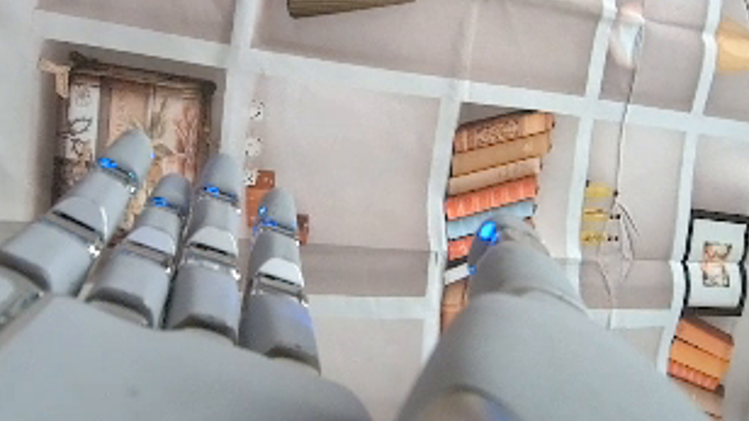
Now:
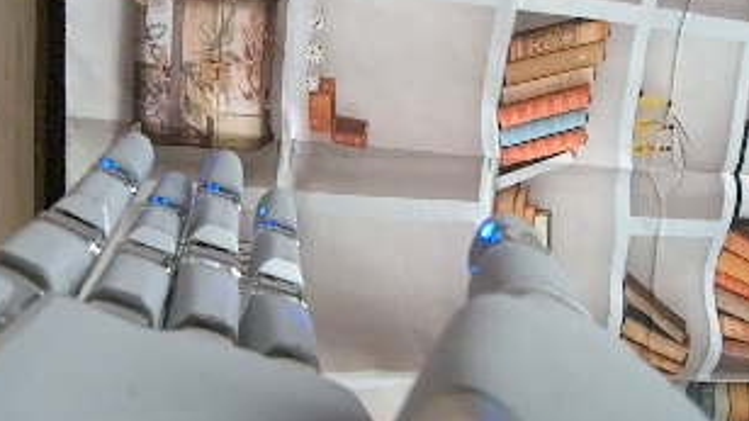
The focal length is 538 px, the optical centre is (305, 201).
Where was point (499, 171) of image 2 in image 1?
[446, 265]
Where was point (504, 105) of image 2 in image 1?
[451, 197]
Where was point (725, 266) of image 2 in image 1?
[677, 355]
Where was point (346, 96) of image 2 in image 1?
[286, 189]
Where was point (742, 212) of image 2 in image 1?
[692, 301]
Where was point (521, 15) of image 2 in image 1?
[466, 107]
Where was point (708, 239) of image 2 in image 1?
[659, 329]
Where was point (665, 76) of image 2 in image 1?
[610, 166]
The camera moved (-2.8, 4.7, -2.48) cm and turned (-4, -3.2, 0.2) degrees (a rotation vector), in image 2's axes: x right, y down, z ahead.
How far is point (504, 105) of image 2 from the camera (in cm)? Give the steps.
Same point in image 1: (451, 197)
Lens distortion: small, but non-square pixels can throw off triangulation
Estimated depth ~ 52.7 cm
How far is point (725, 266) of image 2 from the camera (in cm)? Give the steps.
Same point in image 1: (677, 355)
Lens distortion: small, but non-square pixels can throw off triangulation
Estimated depth ~ 60.5 cm
